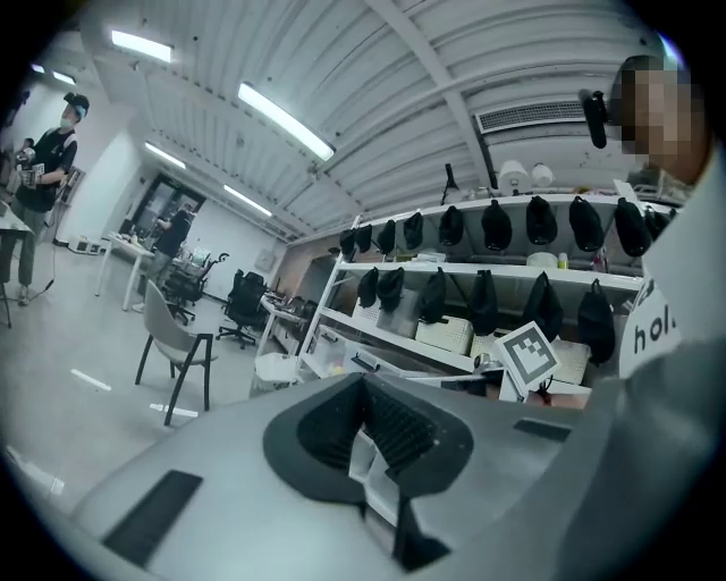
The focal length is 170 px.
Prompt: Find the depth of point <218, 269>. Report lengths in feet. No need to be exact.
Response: 13 feet

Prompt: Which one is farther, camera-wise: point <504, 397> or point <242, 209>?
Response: point <242, 209>

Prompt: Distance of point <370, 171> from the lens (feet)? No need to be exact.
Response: 7 feet

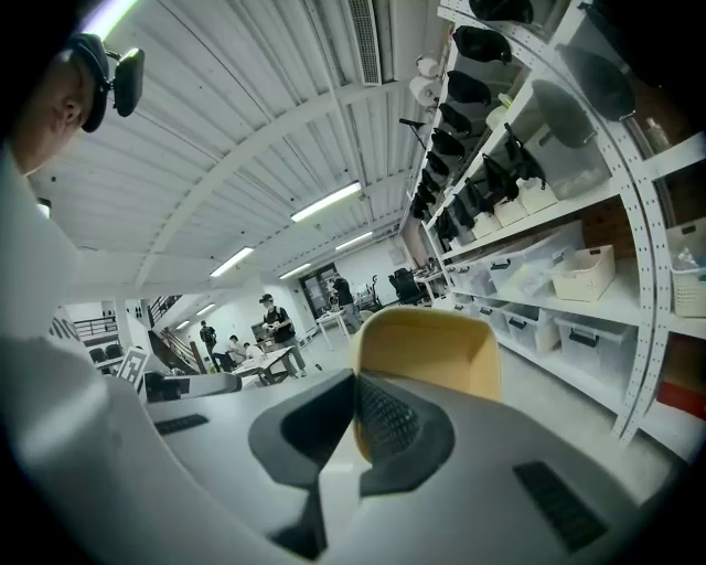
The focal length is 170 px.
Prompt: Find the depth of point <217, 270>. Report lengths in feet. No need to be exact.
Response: 9 feet

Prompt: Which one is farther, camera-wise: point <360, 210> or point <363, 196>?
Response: point <360, 210>

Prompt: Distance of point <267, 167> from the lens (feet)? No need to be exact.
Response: 6 feet

